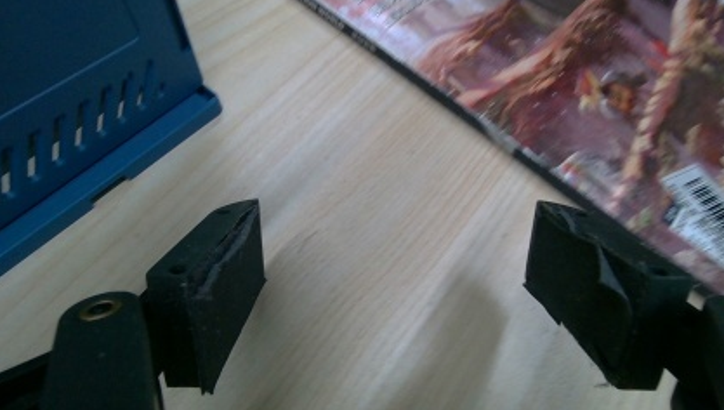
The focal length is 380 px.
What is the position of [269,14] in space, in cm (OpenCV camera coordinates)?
(-3.7, -7.8, 15.4)

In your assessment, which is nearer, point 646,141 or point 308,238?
point 308,238

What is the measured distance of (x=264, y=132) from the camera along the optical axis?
0.13m

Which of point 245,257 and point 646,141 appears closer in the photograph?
point 245,257

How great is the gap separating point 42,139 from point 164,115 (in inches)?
1.32

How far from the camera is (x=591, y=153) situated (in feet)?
0.44

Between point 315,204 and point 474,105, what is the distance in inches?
2.76

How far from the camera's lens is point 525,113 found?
0.454 feet

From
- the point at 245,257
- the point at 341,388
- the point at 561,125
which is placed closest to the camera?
the point at 245,257

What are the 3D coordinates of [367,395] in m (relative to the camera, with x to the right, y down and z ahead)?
(0.001, 0.049, 0.097)

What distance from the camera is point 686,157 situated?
5.61 inches

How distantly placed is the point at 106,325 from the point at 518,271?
10.6 centimetres

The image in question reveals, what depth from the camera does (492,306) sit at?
11.1 centimetres

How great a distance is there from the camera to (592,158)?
0.14 m

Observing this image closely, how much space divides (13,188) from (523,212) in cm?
14.9

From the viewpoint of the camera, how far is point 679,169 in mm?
140

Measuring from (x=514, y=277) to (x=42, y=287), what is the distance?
13.3 centimetres

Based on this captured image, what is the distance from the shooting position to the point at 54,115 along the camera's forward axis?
97 mm

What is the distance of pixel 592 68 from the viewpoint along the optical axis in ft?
0.50

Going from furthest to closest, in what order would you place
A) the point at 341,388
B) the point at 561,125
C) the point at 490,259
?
the point at 561,125 > the point at 490,259 > the point at 341,388

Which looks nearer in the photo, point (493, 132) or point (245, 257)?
point (245, 257)

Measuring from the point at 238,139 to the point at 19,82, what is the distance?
0.06 metres

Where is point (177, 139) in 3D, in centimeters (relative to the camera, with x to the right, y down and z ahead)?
(-6.0, -2.1, 12.2)
